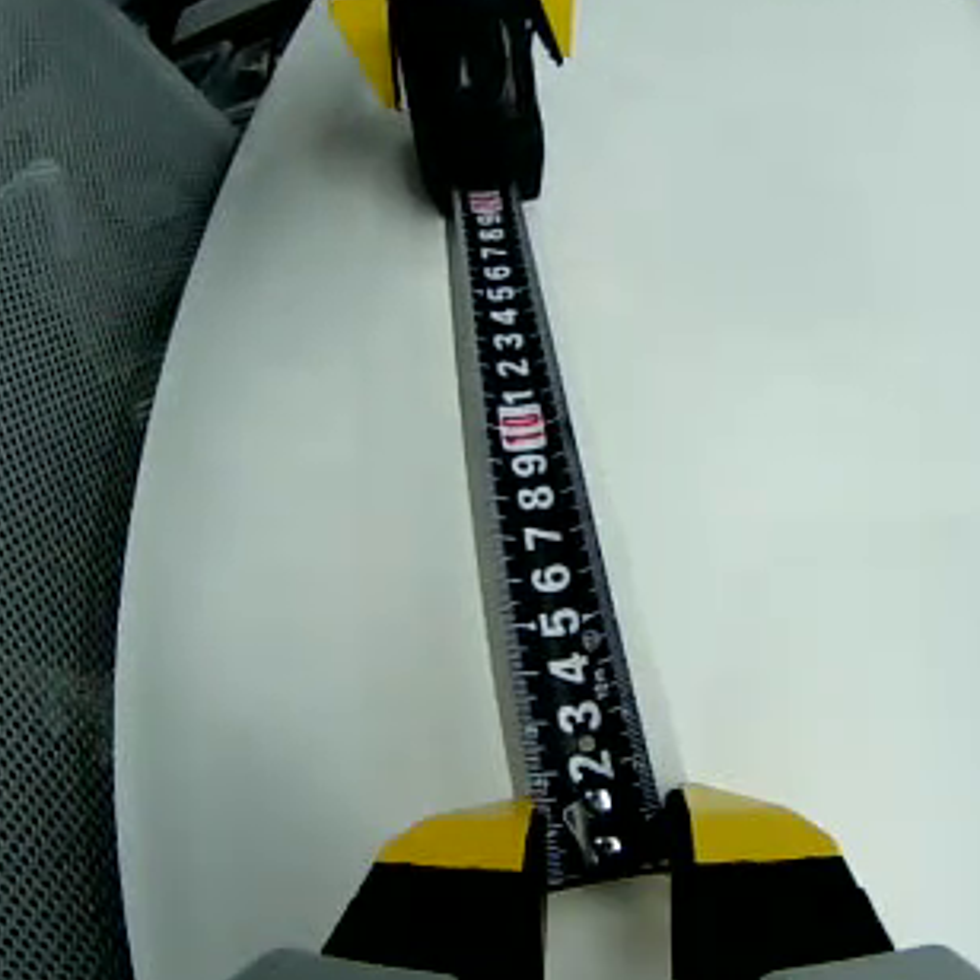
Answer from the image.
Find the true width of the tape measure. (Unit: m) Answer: Approximately 0.026 metres.
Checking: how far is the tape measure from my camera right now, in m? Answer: Approximately 0.133 metres.
